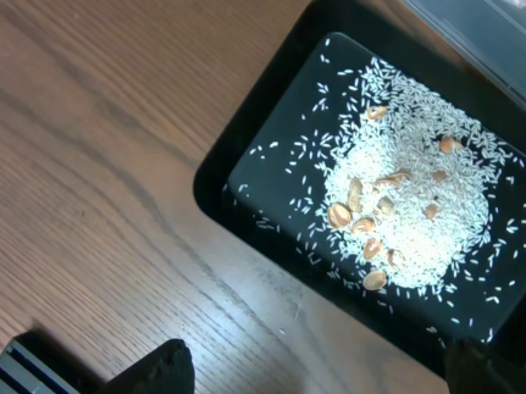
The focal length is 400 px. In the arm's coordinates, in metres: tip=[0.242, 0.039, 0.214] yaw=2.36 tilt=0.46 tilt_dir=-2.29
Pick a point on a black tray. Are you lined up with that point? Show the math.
Black tray: pixel (267, 121)
Spot straight below the gripper: (321, 263)
Error right in the picture ~ -0.045 m
Error up in the picture ~ 0.113 m
Picture right, in the arm's axes = (cos(yaw), sin(yaw)) = (cos(2.36), sin(2.36)) = (-0.710, 0.704)
Picture up, in the arm's axes = (-sin(yaw), cos(yaw)) = (-0.704, -0.710)
Move = error right * picture right + error up * picture up = -0.045 * (-0.710, 0.704) + 0.113 * (-0.704, -0.710) = (-0.048, -0.112) m
New position = tip + move = (0.242, 0.039) + (-0.048, -0.112) = (0.194, -0.073) m
Distance to move = sqrt((-0.048)**2 + (-0.112)**2) = 0.122 m
Lined up (within 0.02 m)? 0.122 >= 0.02, so no
